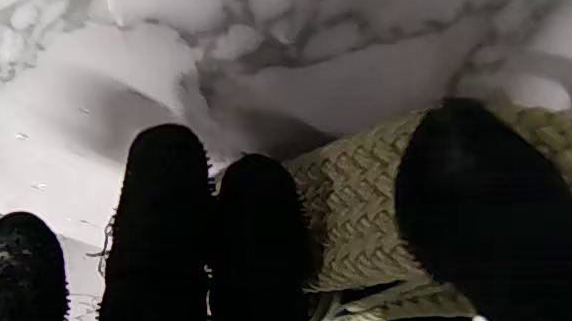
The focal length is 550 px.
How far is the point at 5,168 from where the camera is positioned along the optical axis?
152mm

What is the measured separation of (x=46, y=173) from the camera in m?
0.15

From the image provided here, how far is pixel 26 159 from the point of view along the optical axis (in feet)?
0.48

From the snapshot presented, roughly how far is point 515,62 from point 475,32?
0.01 metres

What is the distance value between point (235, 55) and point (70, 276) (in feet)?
0.55

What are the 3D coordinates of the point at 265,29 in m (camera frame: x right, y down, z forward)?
(-0.004, -0.024, 0.105)

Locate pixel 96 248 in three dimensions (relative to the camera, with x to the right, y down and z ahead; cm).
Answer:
(-7.3, 3.4, 20.2)

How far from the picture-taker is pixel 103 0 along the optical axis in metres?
0.10

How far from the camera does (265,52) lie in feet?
0.36

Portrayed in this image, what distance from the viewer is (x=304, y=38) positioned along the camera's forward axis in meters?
0.11

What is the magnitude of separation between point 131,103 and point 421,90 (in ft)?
0.21

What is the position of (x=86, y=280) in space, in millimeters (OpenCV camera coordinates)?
(-90, 54, 236)

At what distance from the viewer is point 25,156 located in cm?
14.6

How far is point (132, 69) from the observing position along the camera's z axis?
0.12 metres

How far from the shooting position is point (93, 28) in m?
0.10
